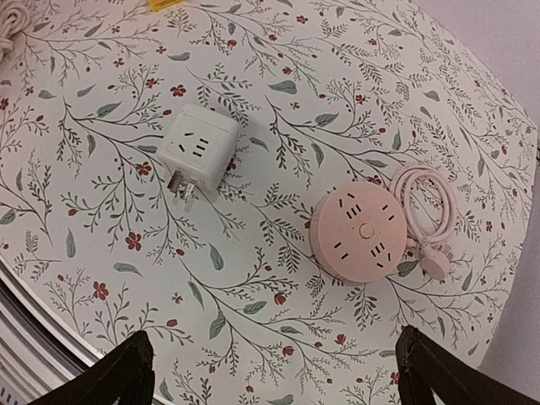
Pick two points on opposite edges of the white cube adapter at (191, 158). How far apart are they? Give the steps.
True span ≈ 8.2 cm
Edge pixels: (175, 193), (215, 111)
Span in the image = √((215 - 175)² + (193 - 111)²) = 91 px
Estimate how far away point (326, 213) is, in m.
0.266
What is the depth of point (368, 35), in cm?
36.0
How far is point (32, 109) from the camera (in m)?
0.260
